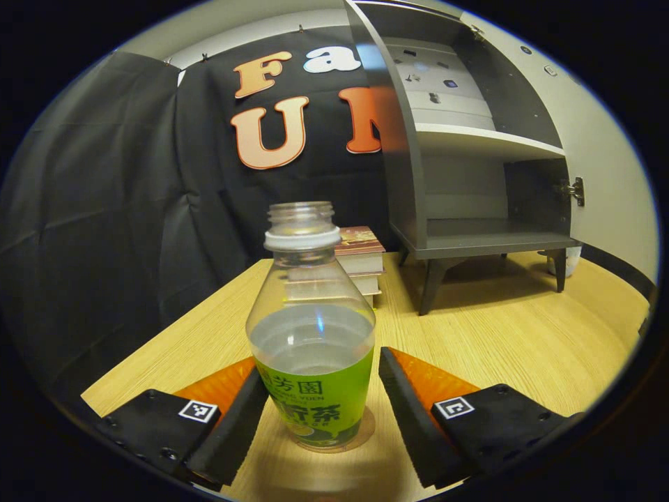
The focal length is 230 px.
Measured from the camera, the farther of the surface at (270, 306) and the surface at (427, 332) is the surface at (427, 332).
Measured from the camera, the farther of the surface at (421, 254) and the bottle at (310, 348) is the surface at (421, 254).
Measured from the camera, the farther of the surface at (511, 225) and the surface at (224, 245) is the surface at (224, 245).
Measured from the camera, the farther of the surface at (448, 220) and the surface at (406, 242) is the surface at (448, 220).
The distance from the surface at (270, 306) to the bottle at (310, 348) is 29 mm.
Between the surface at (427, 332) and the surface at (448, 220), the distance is 330 mm.
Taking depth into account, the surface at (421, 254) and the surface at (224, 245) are 797 mm apart.
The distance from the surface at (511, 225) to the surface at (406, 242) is 310 mm.
